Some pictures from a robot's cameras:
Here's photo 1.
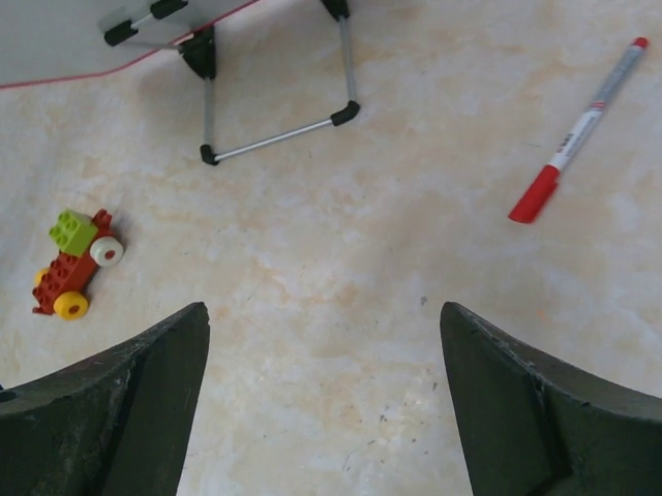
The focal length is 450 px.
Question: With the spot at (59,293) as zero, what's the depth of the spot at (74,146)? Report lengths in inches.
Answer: 3.8

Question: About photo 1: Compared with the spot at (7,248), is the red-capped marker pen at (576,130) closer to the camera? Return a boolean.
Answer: True

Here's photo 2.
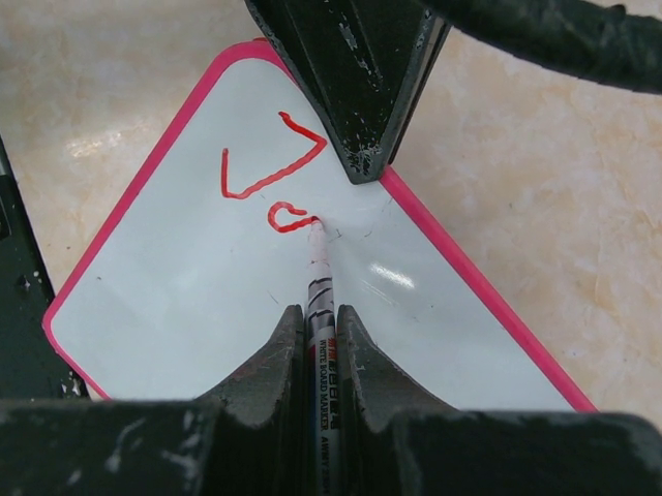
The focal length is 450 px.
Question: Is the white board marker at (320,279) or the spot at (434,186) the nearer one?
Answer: white board marker at (320,279)

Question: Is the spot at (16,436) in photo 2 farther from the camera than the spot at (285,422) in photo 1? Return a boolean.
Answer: False

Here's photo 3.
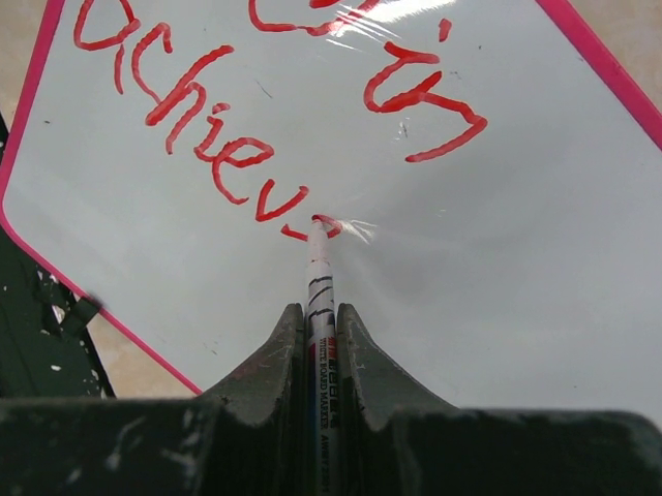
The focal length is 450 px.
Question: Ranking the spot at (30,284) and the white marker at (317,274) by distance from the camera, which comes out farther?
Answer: spot at (30,284)

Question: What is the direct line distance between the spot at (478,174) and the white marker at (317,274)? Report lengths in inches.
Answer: 2.6

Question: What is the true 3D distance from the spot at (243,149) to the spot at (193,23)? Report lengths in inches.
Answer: 1.9

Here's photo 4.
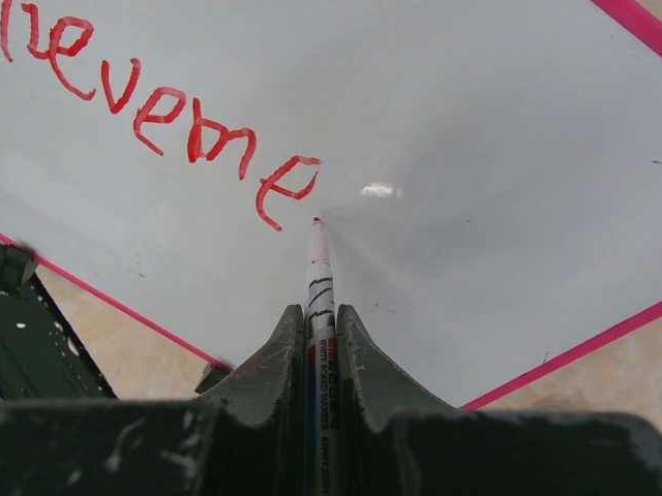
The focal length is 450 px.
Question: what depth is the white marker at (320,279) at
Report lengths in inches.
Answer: 5.9

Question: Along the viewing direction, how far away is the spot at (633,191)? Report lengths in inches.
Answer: 5.7

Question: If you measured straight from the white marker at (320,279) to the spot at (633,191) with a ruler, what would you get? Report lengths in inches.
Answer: 4.2

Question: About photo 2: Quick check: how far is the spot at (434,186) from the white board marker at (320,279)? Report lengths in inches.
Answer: 11.0

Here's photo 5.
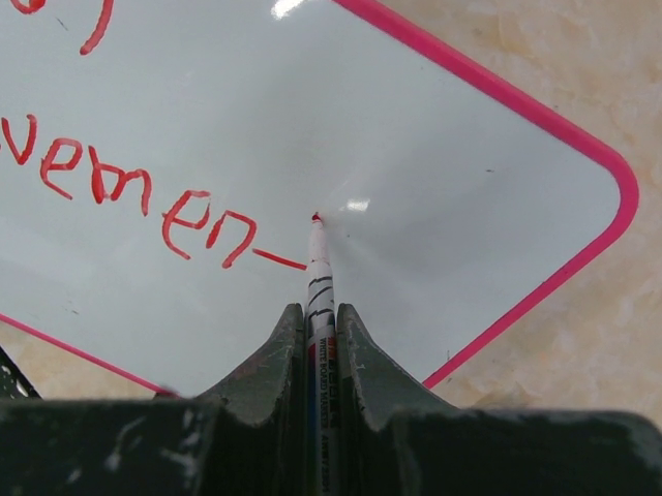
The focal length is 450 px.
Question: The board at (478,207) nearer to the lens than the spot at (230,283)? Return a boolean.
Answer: True

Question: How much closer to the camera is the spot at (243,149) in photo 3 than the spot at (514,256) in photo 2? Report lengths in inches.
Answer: 9.0

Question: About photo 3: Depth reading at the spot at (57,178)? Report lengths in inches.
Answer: 9.0

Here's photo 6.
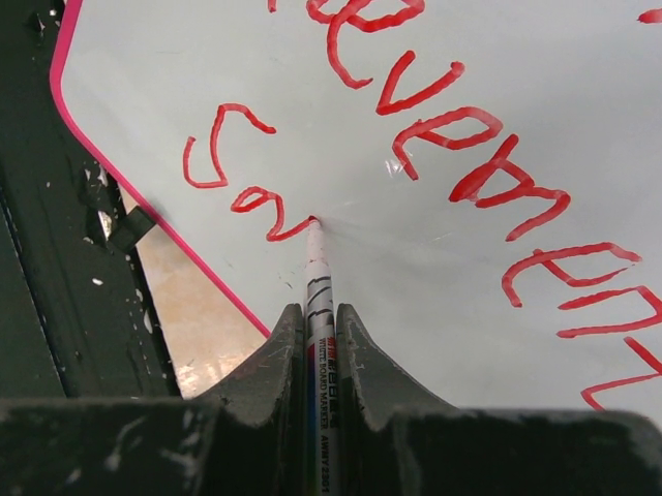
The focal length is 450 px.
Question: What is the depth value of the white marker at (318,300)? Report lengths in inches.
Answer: 5.6

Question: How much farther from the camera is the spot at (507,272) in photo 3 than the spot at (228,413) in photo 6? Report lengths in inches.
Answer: 5.4

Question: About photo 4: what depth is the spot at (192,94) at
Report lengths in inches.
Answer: 6.9

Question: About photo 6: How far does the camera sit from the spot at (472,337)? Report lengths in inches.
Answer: 7.2

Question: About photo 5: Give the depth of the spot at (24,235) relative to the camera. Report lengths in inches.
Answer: 9.4

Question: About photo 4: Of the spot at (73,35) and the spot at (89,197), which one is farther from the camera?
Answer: spot at (89,197)

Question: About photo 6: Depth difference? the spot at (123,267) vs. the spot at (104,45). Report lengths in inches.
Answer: 3.6

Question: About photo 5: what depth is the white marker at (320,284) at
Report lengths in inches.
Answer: 5.8

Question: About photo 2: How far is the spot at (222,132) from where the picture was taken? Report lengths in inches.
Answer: 7.4

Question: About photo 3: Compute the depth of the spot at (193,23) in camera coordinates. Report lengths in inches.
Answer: 6.4

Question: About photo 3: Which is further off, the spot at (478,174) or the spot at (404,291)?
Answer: spot at (404,291)

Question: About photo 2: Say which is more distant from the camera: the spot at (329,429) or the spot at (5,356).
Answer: spot at (5,356)

